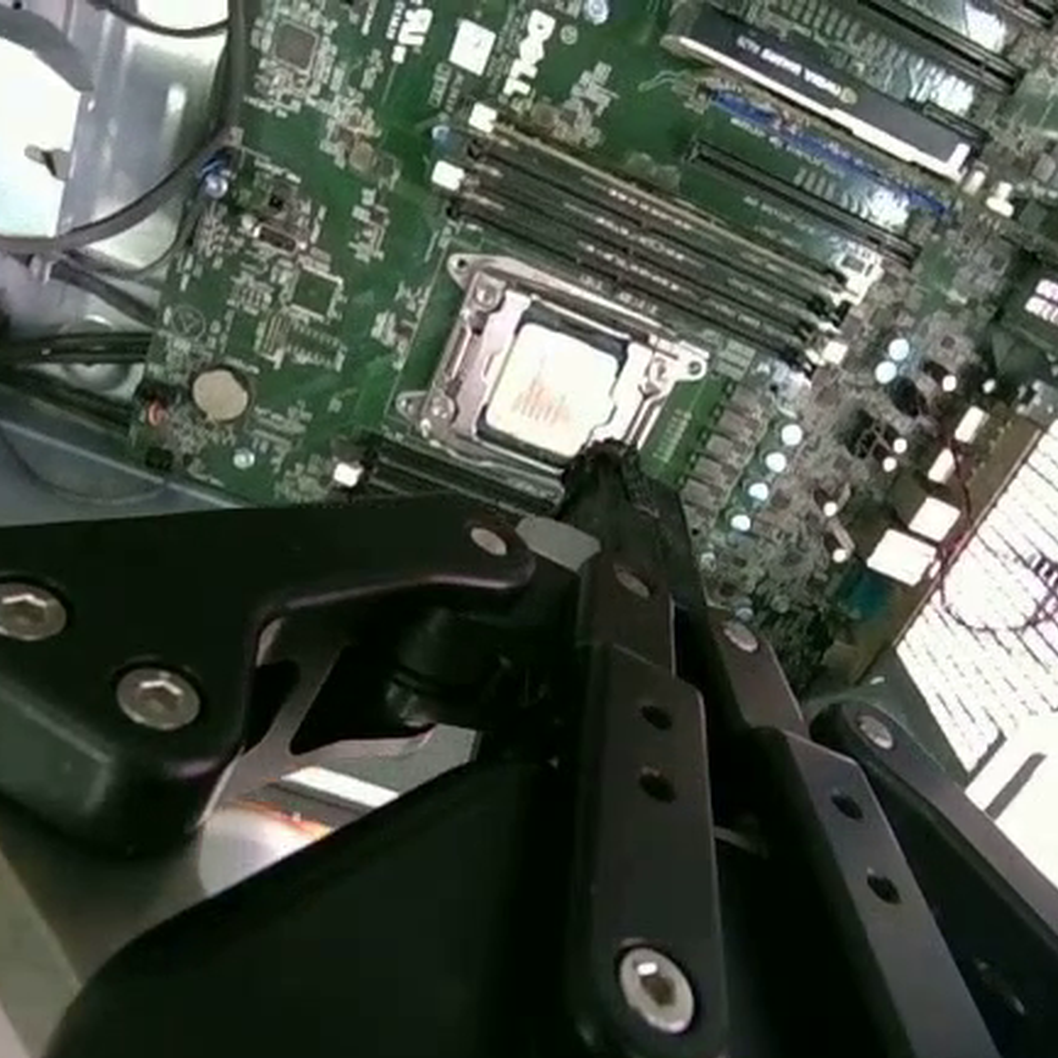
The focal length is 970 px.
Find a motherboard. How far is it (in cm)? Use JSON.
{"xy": [726, 233], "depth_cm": 34.2}
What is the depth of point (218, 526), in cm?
9.5
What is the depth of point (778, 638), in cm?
42.7
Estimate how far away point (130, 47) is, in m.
0.324
